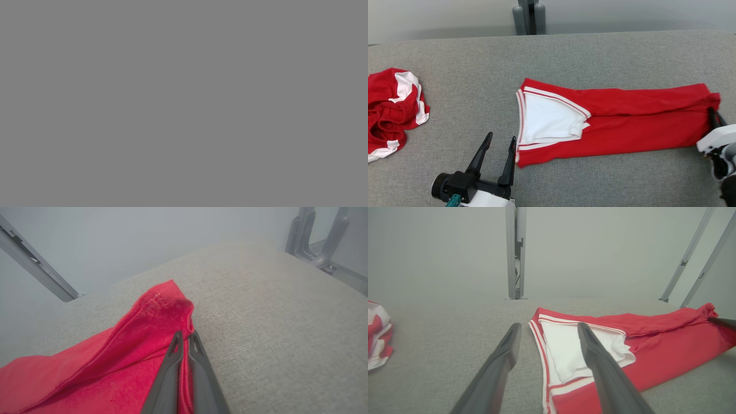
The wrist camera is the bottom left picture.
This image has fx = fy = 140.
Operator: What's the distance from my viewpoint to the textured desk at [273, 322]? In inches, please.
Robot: 5.4
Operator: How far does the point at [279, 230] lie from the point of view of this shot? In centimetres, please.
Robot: 55.5
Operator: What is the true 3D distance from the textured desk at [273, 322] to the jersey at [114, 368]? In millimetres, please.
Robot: 159
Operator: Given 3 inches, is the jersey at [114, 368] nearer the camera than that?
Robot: no
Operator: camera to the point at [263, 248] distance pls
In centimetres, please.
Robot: 23.4
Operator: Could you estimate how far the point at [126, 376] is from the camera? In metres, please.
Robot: 0.128
